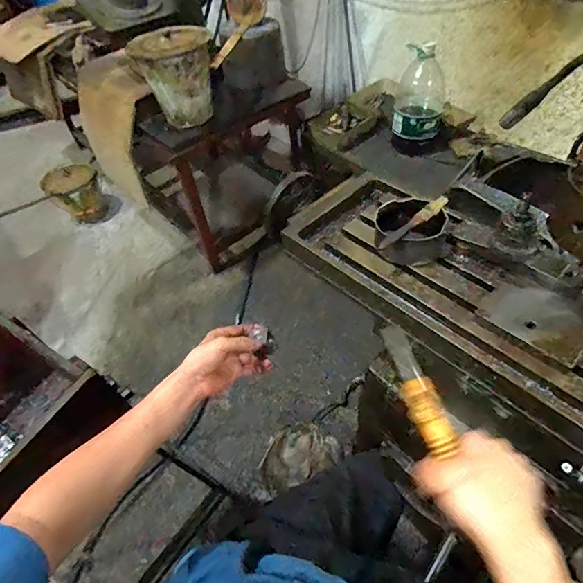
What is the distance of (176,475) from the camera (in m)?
1.306

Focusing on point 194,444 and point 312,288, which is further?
point 312,288

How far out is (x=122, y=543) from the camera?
4.009ft

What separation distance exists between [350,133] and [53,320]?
1.508 m

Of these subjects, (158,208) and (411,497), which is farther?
(158,208)

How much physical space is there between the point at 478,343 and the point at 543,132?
146.7cm

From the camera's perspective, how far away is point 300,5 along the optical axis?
6.286 feet

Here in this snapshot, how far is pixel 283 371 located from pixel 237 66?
111.8 centimetres

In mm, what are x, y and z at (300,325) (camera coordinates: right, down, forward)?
(39, 136, 1669)

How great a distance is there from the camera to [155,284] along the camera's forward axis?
1.936 m

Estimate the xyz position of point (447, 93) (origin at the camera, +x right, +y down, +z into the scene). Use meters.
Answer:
(0.672, -0.850, 1.750)

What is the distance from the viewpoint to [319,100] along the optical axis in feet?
7.388

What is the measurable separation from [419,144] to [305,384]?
1.003 meters

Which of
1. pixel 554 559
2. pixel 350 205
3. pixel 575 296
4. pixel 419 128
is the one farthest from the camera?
pixel 419 128

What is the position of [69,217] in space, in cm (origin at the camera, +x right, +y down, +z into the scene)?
(-113.5, -38.3, 216.4)

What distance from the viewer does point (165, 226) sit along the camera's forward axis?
2063mm

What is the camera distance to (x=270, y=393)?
4.891 feet

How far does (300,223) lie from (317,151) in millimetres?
1154

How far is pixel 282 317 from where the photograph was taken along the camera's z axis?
1713mm

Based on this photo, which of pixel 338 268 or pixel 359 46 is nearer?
pixel 338 268

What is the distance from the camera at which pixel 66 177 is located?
2033mm

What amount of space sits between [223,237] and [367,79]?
1.087 metres

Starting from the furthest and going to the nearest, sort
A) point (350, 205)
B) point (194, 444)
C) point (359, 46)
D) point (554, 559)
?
point (359, 46) > point (194, 444) > point (350, 205) > point (554, 559)
